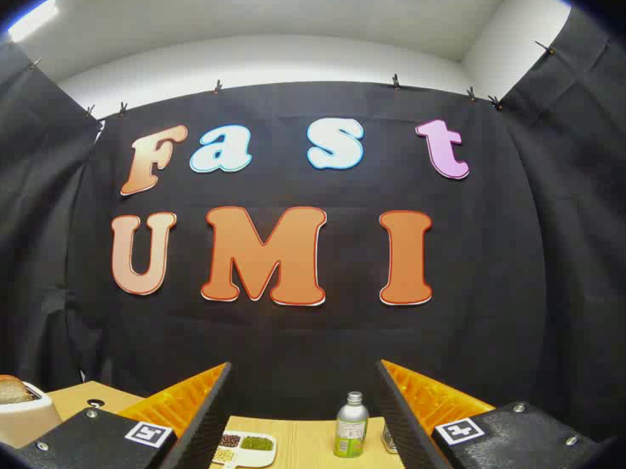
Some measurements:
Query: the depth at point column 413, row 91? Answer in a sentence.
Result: Looking through the camera, point column 413, row 91 is about 102.7 centimetres away.
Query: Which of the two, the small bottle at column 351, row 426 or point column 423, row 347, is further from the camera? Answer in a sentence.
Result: In terms of distance to the camera, between the small bottle at column 351, row 426 and point column 423, row 347 the larger belongs to point column 423, row 347.
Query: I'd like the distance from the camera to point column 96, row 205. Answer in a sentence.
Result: Point column 96, row 205 appears at a camera distance of 91.5 centimetres.
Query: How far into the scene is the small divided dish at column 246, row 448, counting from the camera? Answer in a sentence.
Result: The distance between the lens and the small divided dish at column 246, row 448 is 39.2 centimetres.
